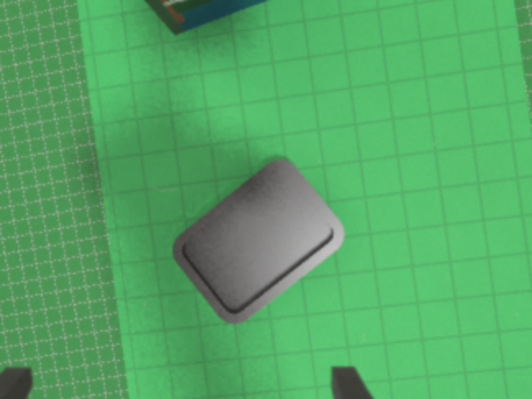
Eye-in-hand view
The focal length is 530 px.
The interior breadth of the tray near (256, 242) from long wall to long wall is 5.4 centimetres.
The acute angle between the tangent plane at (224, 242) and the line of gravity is 90°.
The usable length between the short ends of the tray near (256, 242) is 8.2 centimetres.
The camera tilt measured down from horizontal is 86°.
